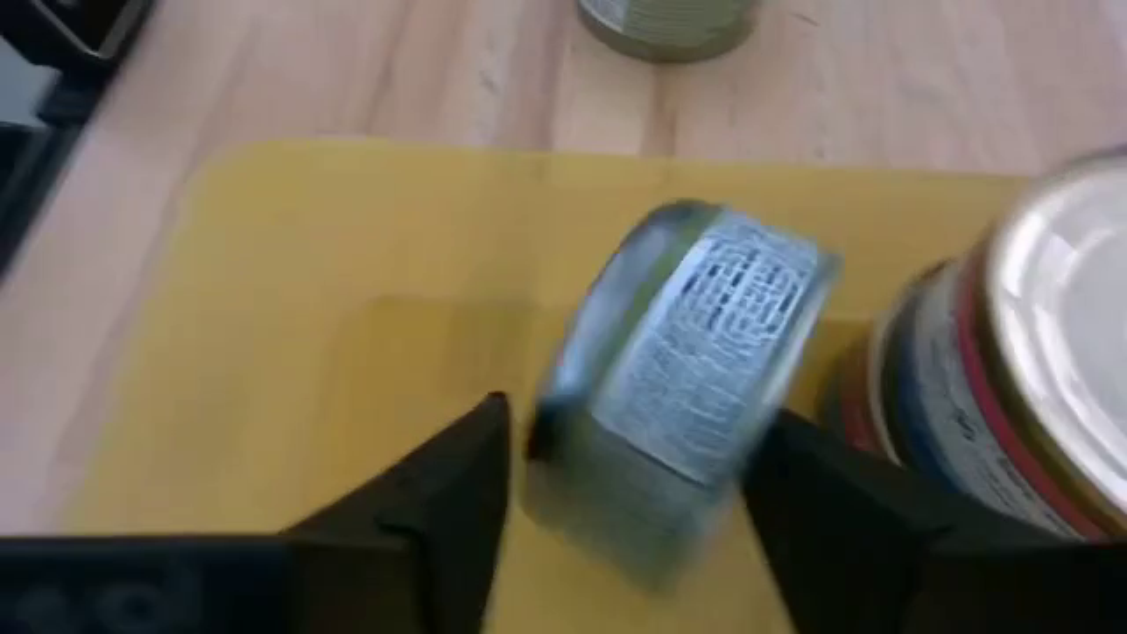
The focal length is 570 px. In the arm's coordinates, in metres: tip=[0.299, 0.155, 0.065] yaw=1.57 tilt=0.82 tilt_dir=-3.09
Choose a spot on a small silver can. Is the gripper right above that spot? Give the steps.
Small silver can: pixel (685, 388)
Spot straight below the gripper: (620, 414)
Error right in the picture ≈ 0.010 m
Error up in the picture ≈ -0.001 m
Picture right, in the arm's axes = (cos(yaw), sin(yaw)) = (cos(1.57), sin(1.57)) = (0.001, 1.000)
Picture up, in the arm's axes = (-sin(yaw), cos(yaw)) = (-1.000, 0.001)
Move = error right * picture right + error up * picture up = 0.010 * (0.001, 1.000) + (-0.001) * (-1.000, 0.001) = (0.001, 0.010) m
Target = tip + move = (0.299, 0.155) + (0.001, 0.010) = (0.300, 0.165) m
Distance to move = sqrt(0.001^2 + 0.010^2) = 0.010 m
Lined up (within 0.02 m)? 0.010 < 0.02, so yes
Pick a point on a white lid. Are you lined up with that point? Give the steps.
White lid: pixel (1039, 353)
Spot straight below the gripper: (620, 414)
Error right in the picture ≈ 0.070 m
Error up in the picture ≈ 0.004 m
Picture right, in the arm's axes = (cos(yaw), sin(yaw)) = (cos(1.57), sin(1.57)) = (0.001, 1.000)
Picture up, in the arm's axes = (-sin(yaw), cos(yaw)) = (-1.000, 0.001)
Move = error right * picture right + error up * picture up = 0.070 * (0.001, 1.000) + 0.004 * (-1.000, 0.001) = (-0.004, 0.070) m
Target = tip + move = (0.299, 0.155) + (-0.004, 0.070) = (0.295, 0.225) m
Distance to move = sqrt((-0.004)^2 + 0.070^2) = 0.070 m
Lined up (within 0.02 m)? 0.070 >= 0.02, so no
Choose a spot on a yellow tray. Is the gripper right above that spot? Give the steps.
Yellow tray: pixel (317, 353)
Spot straight below the gripper: (620, 414)
Error right in the picture ≈ -0.095 m
Error up in the picture ≈ 0.040 m
Picture right, in the arm's axes = (cos(yaw), sin(yaw)) = (cos(1.57), sin(1.57)) = (0.001, 1.000)
Picture up, in the arm's axes = (-sin(yaw), cos(yaw)) = (-1.000, 0.001)
Move = error right * picture right + error up * picture up = -0.095 * (0.001, 1.000) + 0.040 * (-1.000, 0.001) = (-0.040, -0.095) m
Target = tip + move = (0.299, 0.155) + (-0.040, -0.095) = (0.259, 0.060) m
Distance to move = sqrt((-0.040)^2 + (-0.095)^2) = 0.103 m
Lined up (within 0.02 m)? 0.103 >= 0.02, so no
